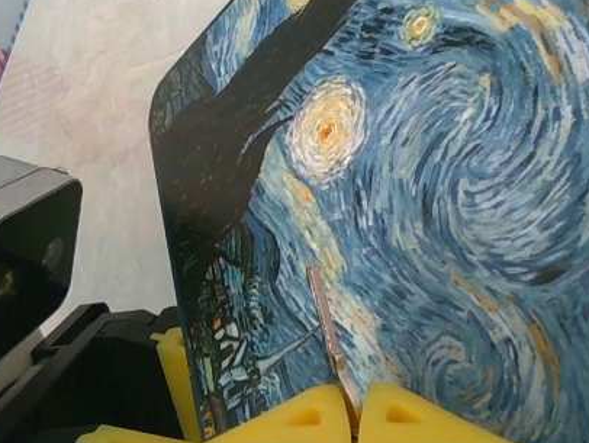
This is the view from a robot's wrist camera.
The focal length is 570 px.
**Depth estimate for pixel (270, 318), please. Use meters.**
0.125 m.

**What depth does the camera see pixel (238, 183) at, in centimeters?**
14.2 cm.

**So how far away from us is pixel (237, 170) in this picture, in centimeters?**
14.4 cm.

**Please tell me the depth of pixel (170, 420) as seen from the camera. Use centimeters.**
19.7 cm.

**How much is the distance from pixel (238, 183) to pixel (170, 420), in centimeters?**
9.8 cm.

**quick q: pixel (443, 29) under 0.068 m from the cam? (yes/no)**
No.

